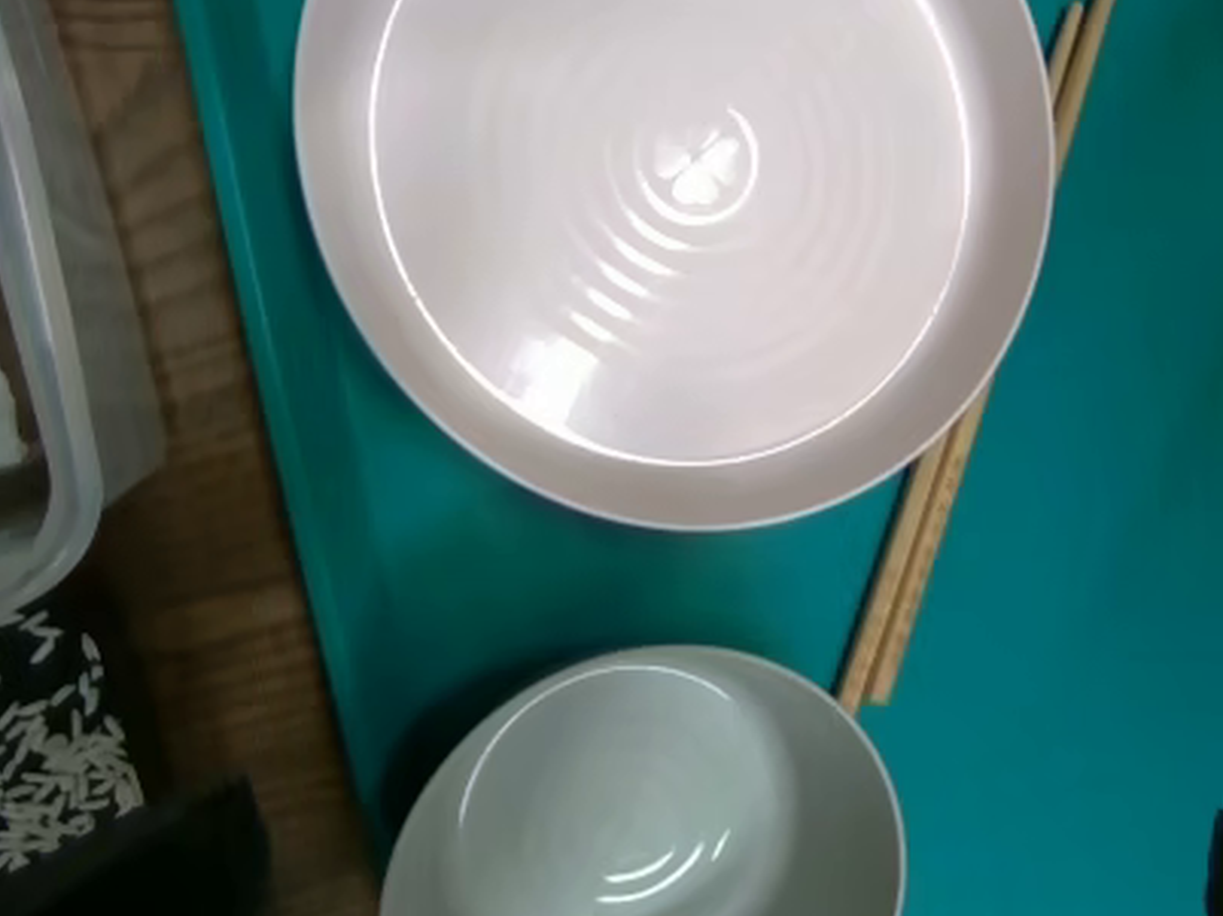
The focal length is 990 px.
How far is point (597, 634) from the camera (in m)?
0.261
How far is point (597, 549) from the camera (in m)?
0.259
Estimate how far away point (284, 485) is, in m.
0.225
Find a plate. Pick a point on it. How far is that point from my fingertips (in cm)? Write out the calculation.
Where the fingertips would meet: pixel (735, 827), depth ≈ 9.5 cm
Plate: pixel (673, 138), depth ≈ 25.2 cm
Ahead = object depth - fingertip depth = 25.2 - 9.5 = 15.7 cm
Right of the fingertips ≈ -1.7 cm
Down from the fingertips ≈ -12.0 cm
Distance = sqrt(ahead^2 + right^2 + down^2) = sqrt(15.7^2 + (-1.7)^2 + (-12.0)^2) = 19.8 cm
